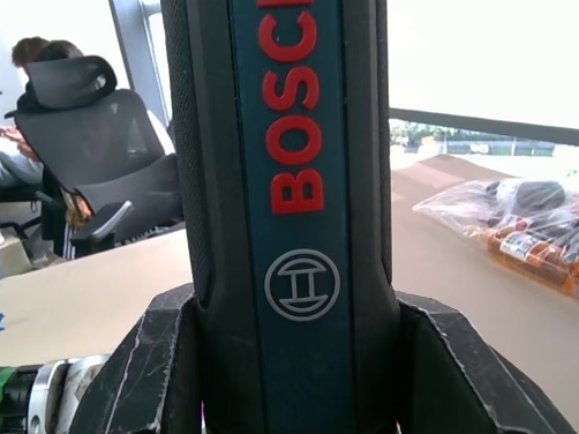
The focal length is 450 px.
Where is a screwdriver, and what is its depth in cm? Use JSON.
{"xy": [285, 204], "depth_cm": 6.7}
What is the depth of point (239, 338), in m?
0.073
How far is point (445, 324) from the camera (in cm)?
7.2
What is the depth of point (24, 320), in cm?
53.4
